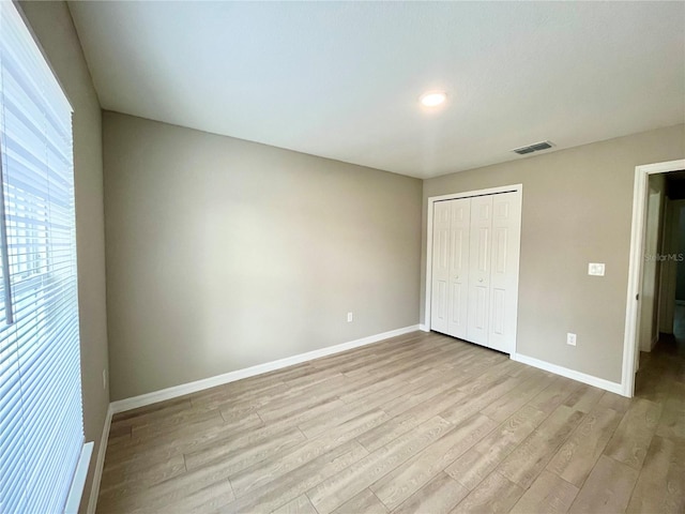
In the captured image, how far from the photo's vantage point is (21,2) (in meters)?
0.81

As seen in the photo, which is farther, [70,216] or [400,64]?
[400,64]

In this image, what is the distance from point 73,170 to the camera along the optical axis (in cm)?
133

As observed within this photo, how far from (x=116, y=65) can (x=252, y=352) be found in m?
2.46

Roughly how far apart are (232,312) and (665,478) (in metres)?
3.26

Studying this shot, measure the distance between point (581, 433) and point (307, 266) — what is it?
272 centimetres

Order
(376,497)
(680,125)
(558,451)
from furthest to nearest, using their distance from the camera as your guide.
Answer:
(680,125) → (558,451) → (376,497)

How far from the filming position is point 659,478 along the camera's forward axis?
5.48 ft

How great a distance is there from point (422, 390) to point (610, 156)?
2.81m

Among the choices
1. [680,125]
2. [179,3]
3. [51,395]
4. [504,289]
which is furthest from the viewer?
[504,289]

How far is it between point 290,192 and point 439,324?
114 inches

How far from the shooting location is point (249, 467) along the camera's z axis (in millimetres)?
1741

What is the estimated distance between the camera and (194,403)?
241 cm

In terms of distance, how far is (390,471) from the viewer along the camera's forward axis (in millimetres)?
1707

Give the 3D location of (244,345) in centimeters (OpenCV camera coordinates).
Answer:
(-98, 89, 284)

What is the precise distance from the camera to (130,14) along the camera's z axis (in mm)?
1274

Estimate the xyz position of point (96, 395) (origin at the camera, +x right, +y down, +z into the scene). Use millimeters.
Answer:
(-1486, 839, 1712)

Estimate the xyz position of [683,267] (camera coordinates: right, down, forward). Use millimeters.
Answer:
(7587, 226, 6297)

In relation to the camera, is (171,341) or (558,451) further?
(171,341)

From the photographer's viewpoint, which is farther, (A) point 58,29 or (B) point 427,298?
(B) point 427,298

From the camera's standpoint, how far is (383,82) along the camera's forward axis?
1780 mm

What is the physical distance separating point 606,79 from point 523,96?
42 centimetres

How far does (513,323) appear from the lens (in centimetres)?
337
